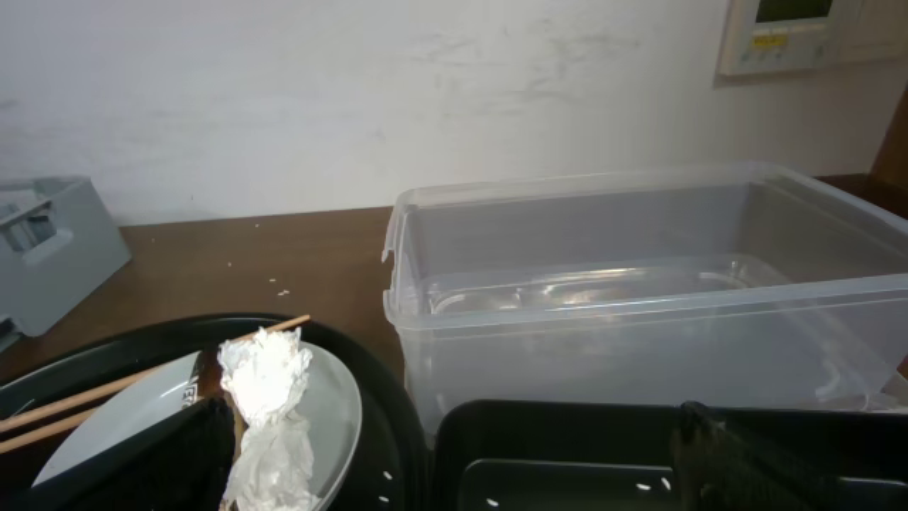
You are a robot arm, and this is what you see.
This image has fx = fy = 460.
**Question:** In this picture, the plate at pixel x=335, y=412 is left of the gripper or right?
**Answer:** Should be left.

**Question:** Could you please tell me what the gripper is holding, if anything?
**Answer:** The gripper does not appear to be holding anything.

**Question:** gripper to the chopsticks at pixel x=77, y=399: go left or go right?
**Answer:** Going by the photo, left.

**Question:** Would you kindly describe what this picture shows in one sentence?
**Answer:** A brown table against a white wall holds a clear plastic bin, a black tray, and a round black tray with a pale plate, wooden chopsticks and a crumpled white or silvery item, with a grey plastic container at the left.

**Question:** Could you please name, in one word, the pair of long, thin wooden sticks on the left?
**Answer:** Chopsticks

